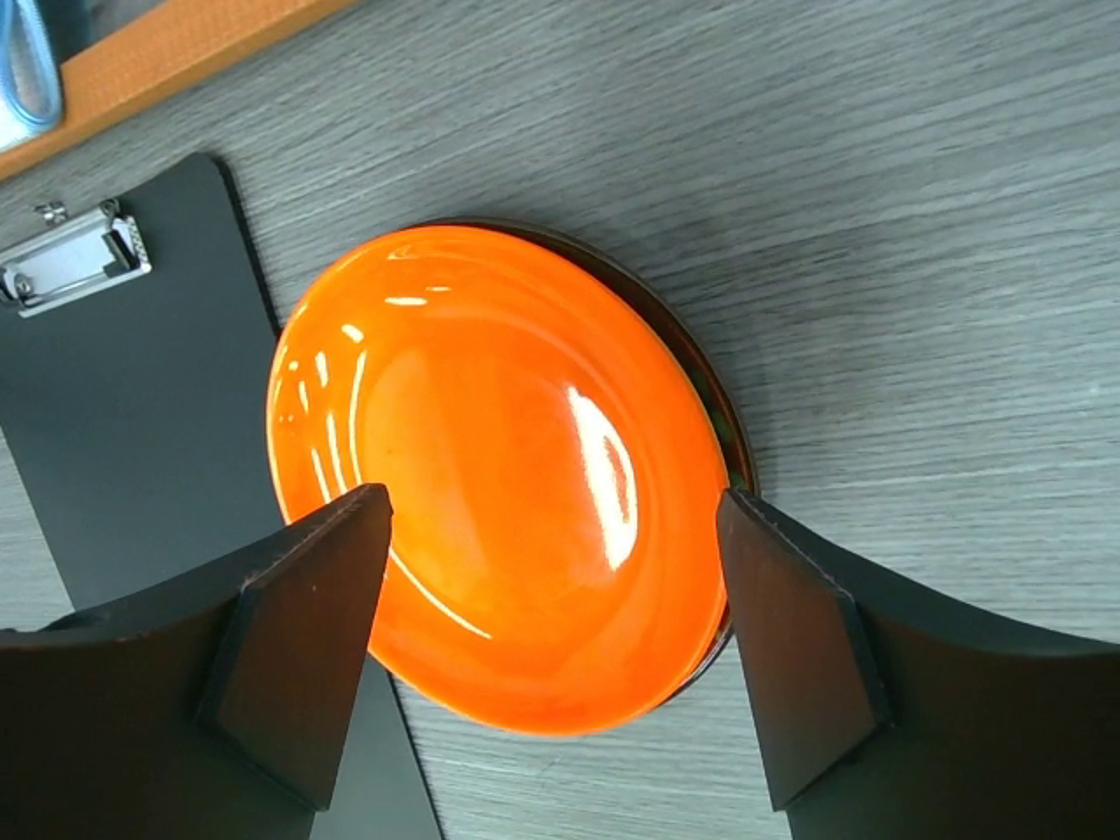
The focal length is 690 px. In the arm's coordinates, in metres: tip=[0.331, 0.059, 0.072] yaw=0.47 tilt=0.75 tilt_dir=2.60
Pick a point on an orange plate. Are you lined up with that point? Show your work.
Orange plate: pixel (457, 368)
Spot straight below the gripper: (610, 457)
Error right in the picture ≈ -0.048 m
Error up in the picture ≈ 0.019 m
Picture right, in the arm's axes = (cos(yaw), sin(yaw)) = (cos(0.47), sin(0.47)) = (0.892, 0.453)
Picture up, in the arm's axes = (-sin(yaw), cos(yaw)) = (-0.453, 0.892)
Move = error right × picture right + error up × picture up = -0.048 × (0.892, 0.453) + 0.019 × (-0.453, 0.892) = (-0.051, -0.005) m
Goal = tip + move = (0.331, 0.059) + (-0.051, -0.005) = (0.280, 0.054) m
Distance to move = √((-0.051)² + (-0.005)²) = 0.051 m
Lined up (within 0.02 m)? 0.051 ≥ 0.02, so no
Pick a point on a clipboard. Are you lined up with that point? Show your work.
Clipboard: pixel (137, 322)
Spot straight below the gripper: (610, 457)
Error right in the picture ≈ -0.214 m
Error up in the picture ≈ 0.020 m
Picture right, in the arm's axes = (cos(yaw), sin(yaw)) = (cos(0.47), sin(0.47)) = (0.892, 0.453)
Picture up, in the arm's axes = (-sin(yaw), cos(yaw)) = (-0.453, 0.892)
Move = error right × picture right + error up × picture up = -0.214 × (0.892, 0.453) + 0.020 × (-0.453, 0.892) = (-0.200, -0.079) m
Goal = tip + move = (0.331, 0.059) + (-0.200, -0.079) = (0.131, -0.020) m
Distance to move = √((-0.200)² + (-0.079)²) = 0.215 m
Lined up (within 0.02 m)? 0.215 ≥ 0.02, so no
